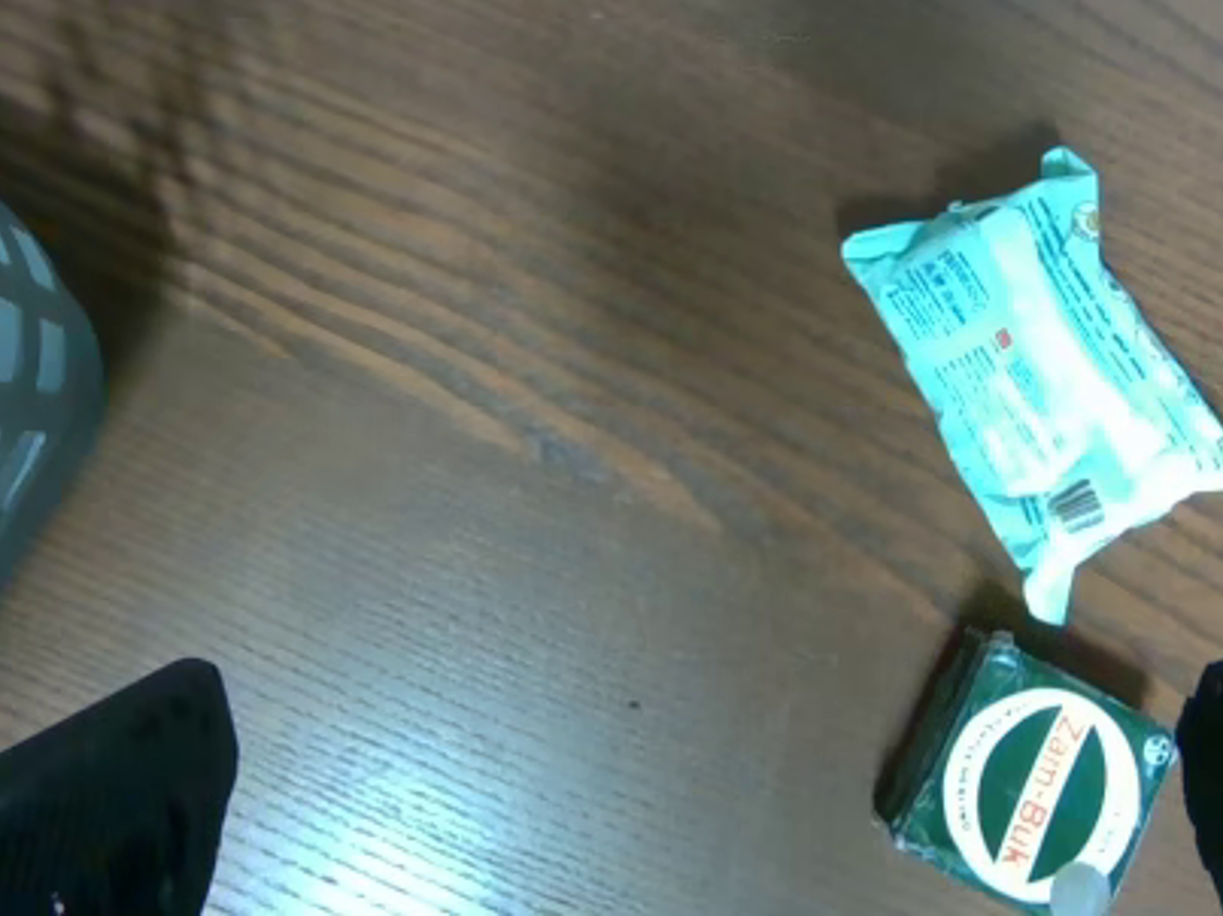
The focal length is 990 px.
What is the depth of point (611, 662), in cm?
28.6
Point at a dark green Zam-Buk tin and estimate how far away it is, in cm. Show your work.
Position in the image: (1018, 790)
Edges: (917, 723), (1138, 837)
Apparent size = sqrt((1138 - 917)**2 + (837 - 723)**2) = 249 px
Actual size ~ 6.5 cm
Distance from the camera = focal length * actual size / apparent size = 990 * 6.5 / 249 = 25.8 cm
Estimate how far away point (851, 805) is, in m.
0.286
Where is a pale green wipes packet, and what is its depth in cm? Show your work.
Position in the image: (1087, 441)
Edges: (971, 204), (1140, 522)
Apparent size = sqrt((1140 - 971)**2 + (522 - 204)**2) = 360 px
Actual size ~ 10.0 cm
Distance from the camera = focal length * actual size / apparent size = 990 * 10.0 / 360 = 27.5 cm
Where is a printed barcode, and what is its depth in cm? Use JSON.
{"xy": [1078, 508], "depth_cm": 27.2}
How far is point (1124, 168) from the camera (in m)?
0.323
